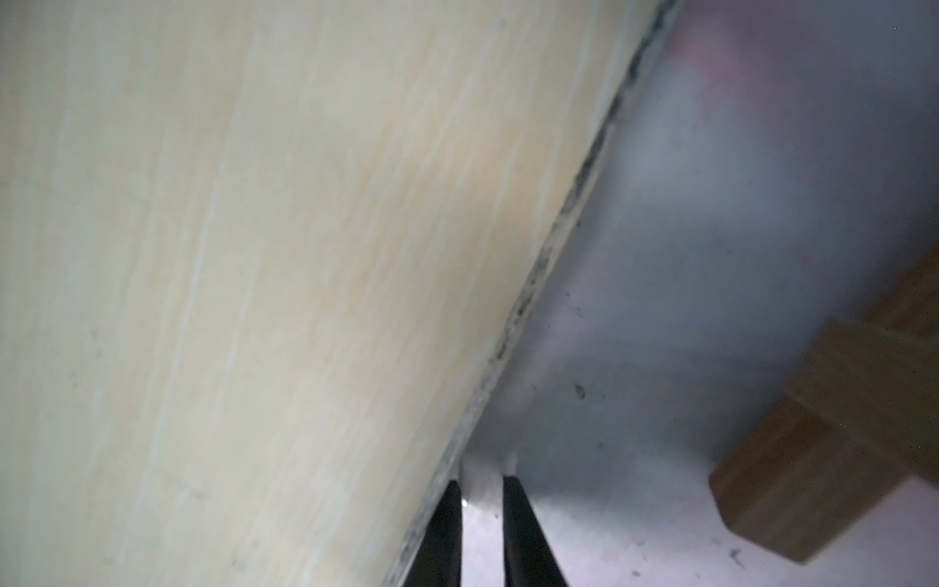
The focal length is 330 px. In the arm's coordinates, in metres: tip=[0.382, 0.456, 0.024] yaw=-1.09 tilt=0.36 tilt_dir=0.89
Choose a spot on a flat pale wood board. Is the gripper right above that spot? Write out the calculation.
Flat pale wood board: pixel (254, 254)
Going straight down, the gripper lands at: (477, 487)
Gap right in the picture ≈ -0.049 m
Gap up in the picture ≈ 0.063 m
Picture right, in the arm's axes = (cos(yaw), sin(yaw)) = (cos(-1.09), sin(-1.09)) = (0.462, -0.887)
Picture up, in the arm's axes = (-sin(yaw), cos(yaw)) = (0.887, 0.462)
Move = gap right × picture right + gap up × picture up = -0.049 × (0.462, -0.887) + 0.063 × (0.887, 0.462) = (0.033, 0.073) m
New position = tip + move = (0.382, 0.456) + (0.033, 0.073) = (0.415, 0.529) m
Length of the move = √(0.033² + 0.073²) = 0.080 m
Lined up (within 0.02 m)? 0.080 ≥ 0.02, so no
